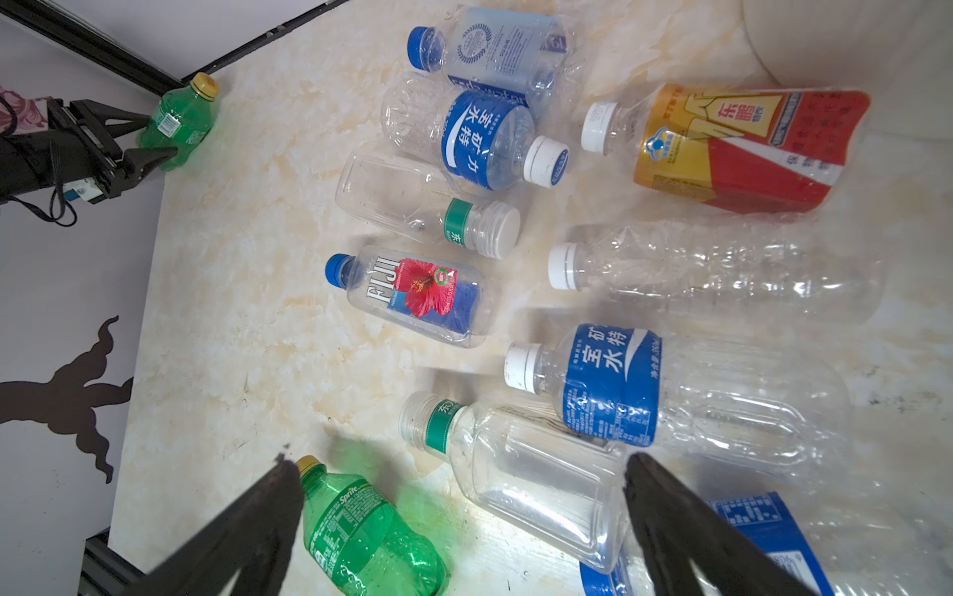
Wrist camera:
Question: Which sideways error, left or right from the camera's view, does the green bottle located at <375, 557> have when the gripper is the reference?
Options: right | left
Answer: left

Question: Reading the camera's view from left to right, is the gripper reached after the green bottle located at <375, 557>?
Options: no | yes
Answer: yes

